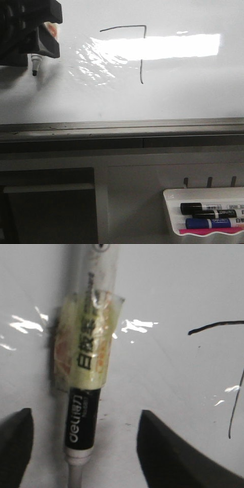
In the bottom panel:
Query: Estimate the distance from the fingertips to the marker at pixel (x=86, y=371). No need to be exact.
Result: The fingertips are 0.03 meters from the marker at pixel (x=86, y=371).
